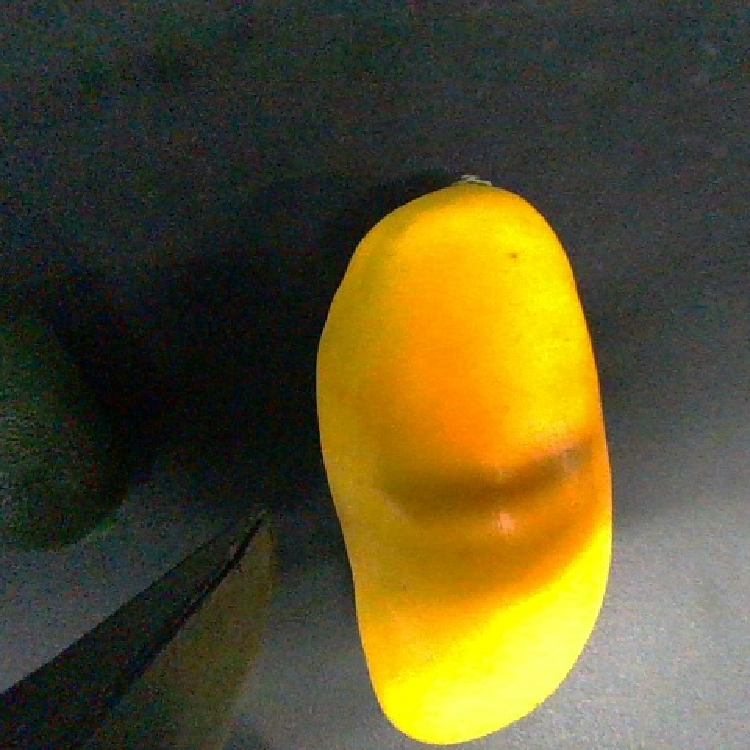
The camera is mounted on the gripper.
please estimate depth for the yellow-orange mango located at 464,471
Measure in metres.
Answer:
About 0.110 metres.
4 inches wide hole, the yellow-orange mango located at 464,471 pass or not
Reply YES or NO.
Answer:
YES.
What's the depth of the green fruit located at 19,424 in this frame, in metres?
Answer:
About 0.120 metres.
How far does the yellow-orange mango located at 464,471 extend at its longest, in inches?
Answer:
About 4.2 inches.
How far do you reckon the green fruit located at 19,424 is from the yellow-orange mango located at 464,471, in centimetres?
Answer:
About 8.8 centimetres.
